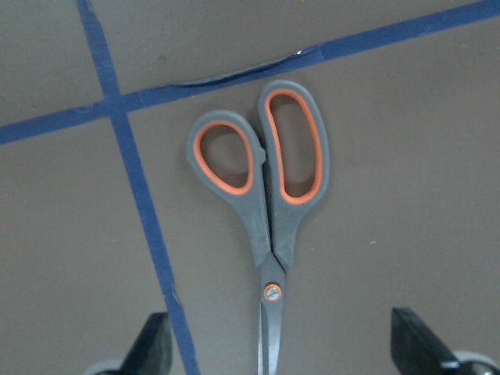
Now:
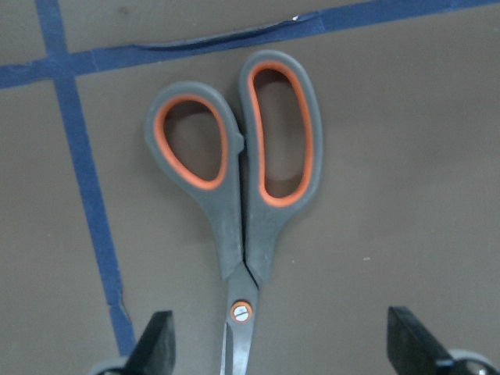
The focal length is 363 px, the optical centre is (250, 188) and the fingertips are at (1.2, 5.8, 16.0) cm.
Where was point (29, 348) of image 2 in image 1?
[100, 335]
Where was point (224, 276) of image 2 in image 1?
[257, 264]
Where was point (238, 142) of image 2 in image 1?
[261, 155]
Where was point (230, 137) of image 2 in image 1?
[254, 152]
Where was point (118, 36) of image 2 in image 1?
[159, 78]
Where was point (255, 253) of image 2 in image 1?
[280, 243]
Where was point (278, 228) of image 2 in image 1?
[298, 221]
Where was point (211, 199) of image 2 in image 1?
[242, 202]
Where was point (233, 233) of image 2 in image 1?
[262, 228]
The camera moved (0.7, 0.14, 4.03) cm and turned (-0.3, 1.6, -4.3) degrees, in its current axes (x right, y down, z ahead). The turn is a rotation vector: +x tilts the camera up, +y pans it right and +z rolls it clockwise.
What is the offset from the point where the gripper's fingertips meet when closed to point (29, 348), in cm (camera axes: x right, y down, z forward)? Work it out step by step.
In image 1: (100, 335)
Lens distortion: small
Corrected for the turn = (100, 335) rotated by (0.3, -1.6, 4.3) degrees = (78, 322)
Shift in x = 78 - 29 = 49 px
Pixels from centre = 78 - 250 = -172 px
Depth = (focal length · move right - pixels from centre · move ahead) / shift = (363 · 0.7 - (-172) · 4.03) / 49 = (254.1 - (-693.16)) / 49 = 947.26 / 49 = 19.3 cm
Right of the camera ≈ -11.9 cm
Down from the camera ≈ 8.6 cm
Offset = (right, down, depth) - fingertips = (-11.9, 8.6, 19.3) - (1.2, 5.8, 16.0) = (-13.1, 2.8, 3.3) cm
Would closing now pinch that exact spot? no
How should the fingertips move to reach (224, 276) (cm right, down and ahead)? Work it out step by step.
In image 1: (257, 264)
Lens distortion: small
Corrected for the turn = (257, 264) rotated by (0.3, -1.6, 4.3) degrees = (241, 262)
Shift in x = 241 - 224 = 17 px
Pixels from centre = 241 - 250 = -9 px
Depth = (focal length · move right - pixels from centre · move ahead) / shift = (363 · 0.7 - (-9) · 4.03) / 17 = (254.1 - (-36.27)) / 17 = 290.37 / 17 = 17.1 cm
Right of the camera = (x - centre x) · depth / focal length = (224 - 250) · 17.1 / 363 = -1.2 cm
Down from the camera = (y - centre y) · depth / focal length = (276 - 188) · 17.1 / 363 = 4.1 cm
Offset = (right, down, depth) - fingertips = (-1.2, 4.1, 17.1) - (1.2, 5.8, 16.0) = (-2.4, -1.7, 1.1) cm
Would closing now pinch that exact spot? maybe
